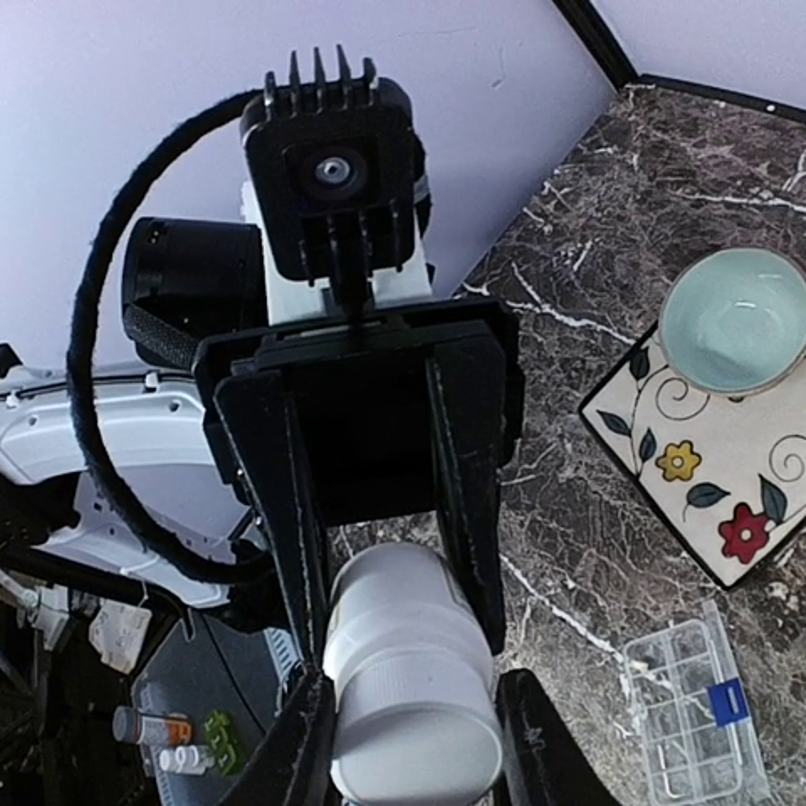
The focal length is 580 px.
Q1. If the rule is 'grab the white bottle at (x=407, y=659) unless it is farther from the camera than the floral square tile at (x=731, y=471)', should the white bottle at (x=407, y=659) be grabbed?
A1. yes

Q2. Is the left half of the image free of the glossy teal bowl at (x=739, y=311)?
A2. yes

Q3. Should a planner that only sees the right half of the picture be able to grasp the floral square tile at (x=731, y=471)?
A3. yes

Q4. Seen from the reverse side of a transparent slide of this photo, which side of the floral square tile at (x=731, y=471) is the white bottle at (x=407, y=659) on: left or right?
A4. right

Q5. Compared with the floral square tile at (x=731, y=471), does the white bottle at (x=407, y=659) need the focus ring turned more toward infinity?
A5. no

